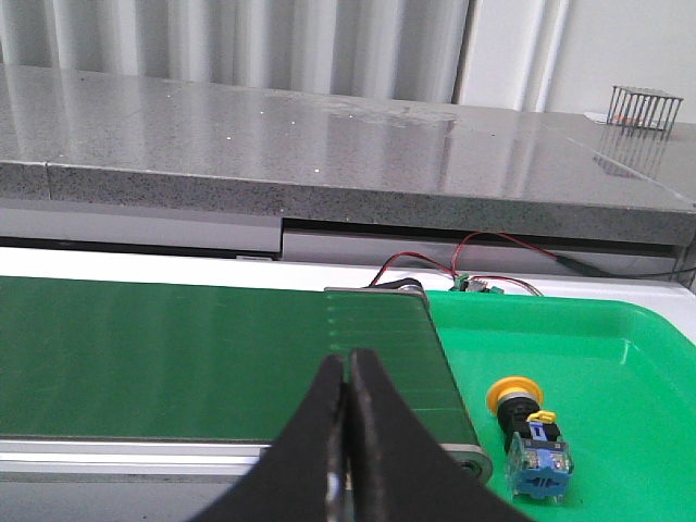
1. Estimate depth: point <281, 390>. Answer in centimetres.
It's 29 centimetres away.
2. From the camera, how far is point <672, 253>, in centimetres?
Close to 60 centimetres.
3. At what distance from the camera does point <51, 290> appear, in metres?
Looks like 0.37 metres.
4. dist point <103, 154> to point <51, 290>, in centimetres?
approx 24 centimetres
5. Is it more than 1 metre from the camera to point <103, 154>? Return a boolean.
false
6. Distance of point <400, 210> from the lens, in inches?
Approximately 22 inches.
